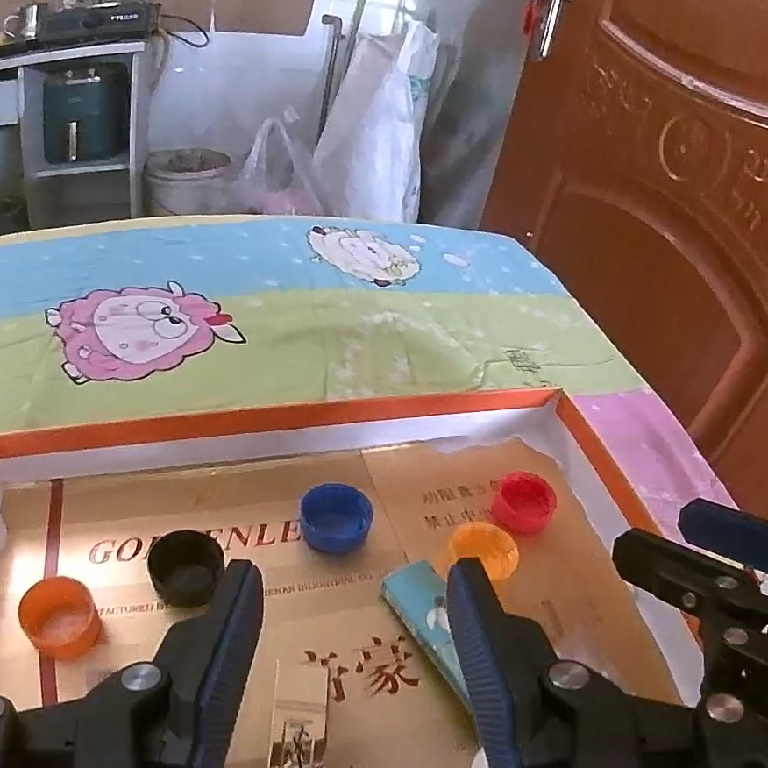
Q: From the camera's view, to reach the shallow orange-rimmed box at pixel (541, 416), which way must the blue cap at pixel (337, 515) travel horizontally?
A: right
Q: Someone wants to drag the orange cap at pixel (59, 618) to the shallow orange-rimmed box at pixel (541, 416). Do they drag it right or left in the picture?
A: right
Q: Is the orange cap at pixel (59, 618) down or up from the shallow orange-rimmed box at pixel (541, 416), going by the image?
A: down
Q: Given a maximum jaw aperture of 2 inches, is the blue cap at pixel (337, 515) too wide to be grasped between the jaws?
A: no
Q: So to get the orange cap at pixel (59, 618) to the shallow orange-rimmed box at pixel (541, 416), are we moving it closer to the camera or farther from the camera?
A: farther
